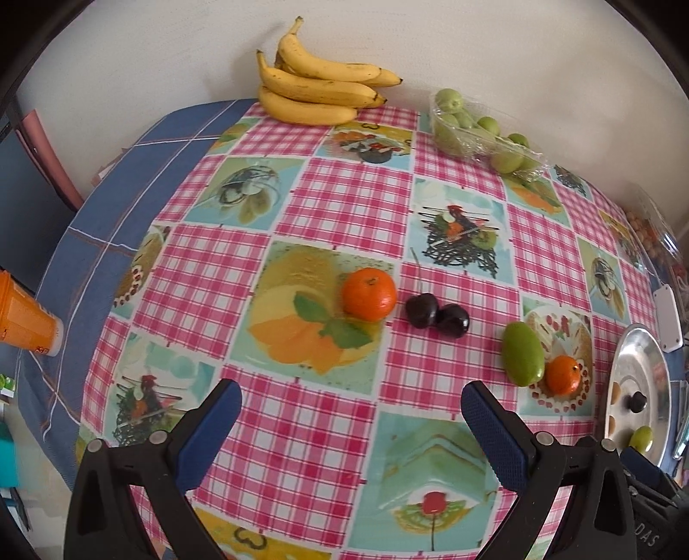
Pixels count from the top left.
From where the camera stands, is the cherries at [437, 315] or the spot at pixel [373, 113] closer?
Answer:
the cherries at [437, 315]
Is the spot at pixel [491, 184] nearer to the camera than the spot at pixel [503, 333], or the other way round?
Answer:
the spot at pixel [503, 333]
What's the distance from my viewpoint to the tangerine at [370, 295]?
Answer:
approx. 0.183 m
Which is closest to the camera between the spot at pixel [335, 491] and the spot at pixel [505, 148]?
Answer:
the spot at pixel [335, 491]
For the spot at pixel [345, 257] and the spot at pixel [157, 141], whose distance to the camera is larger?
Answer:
the spot at pixel [157, 141]
